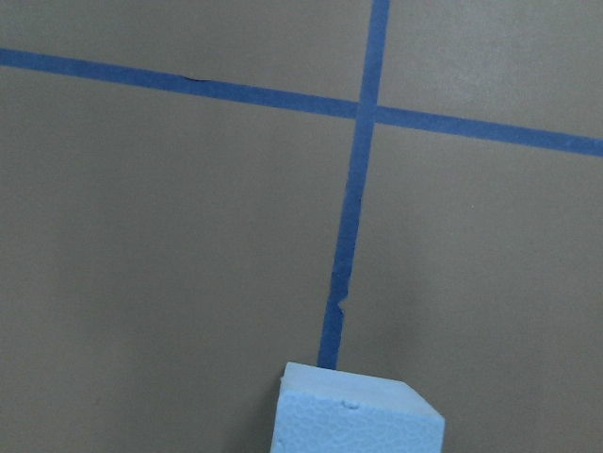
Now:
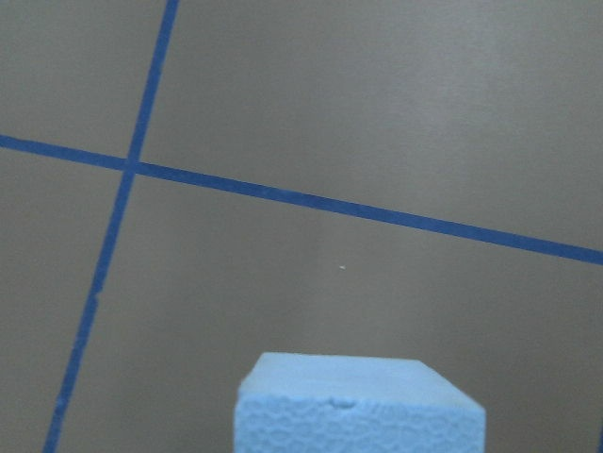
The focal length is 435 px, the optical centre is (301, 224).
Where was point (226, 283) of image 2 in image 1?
[531, 277]
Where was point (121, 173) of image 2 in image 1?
[354, 120]
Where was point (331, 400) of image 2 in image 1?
moved
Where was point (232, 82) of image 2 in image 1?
out of view
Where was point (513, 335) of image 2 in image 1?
out of view
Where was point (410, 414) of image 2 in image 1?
moved
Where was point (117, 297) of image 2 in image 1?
[369, 305]
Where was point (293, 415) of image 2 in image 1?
moved
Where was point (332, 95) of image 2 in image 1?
out of view
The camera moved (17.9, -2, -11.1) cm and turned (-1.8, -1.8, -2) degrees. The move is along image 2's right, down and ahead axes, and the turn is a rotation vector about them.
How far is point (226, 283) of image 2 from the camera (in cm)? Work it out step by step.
Same point in image 1: (531, 277)
Lens distortion: small
With the camera's turn undone = (531, 277) rotated by (1.8, 1.8, 2) degrees = (546, 272)
Shift in x = 546 - 226 = 320 px
Pixels from centre = 546 - 301 = 245 px
Depth = (focal length * move right - pixels from centre * move ahead) / shift = (435 * 17.9 - 245 * (-11.1)) / 320 = (7786.5 - (-2719.5)) / 320 = 10506 / 320 = 32.8 cm
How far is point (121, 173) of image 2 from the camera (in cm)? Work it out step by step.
Same point in image 1: (354, 120)
Lens distortion: small
With the camera's turn undone = (354, 120) rotated by (1.8, 1.8, 2) degrees = (372, 107)
Shift in x = 372 - 121 = 251 px
Pixels from centre = 372 - 301 = 71 px
Depth = (focal length * move right - pixels from centre * move ahead) / shift = (435 * 17.9 - 71 * (-11.1)) / 251 = (7786.5 - (-788.1)) / 251 = 8574.6 / 251 = 34.2 cm
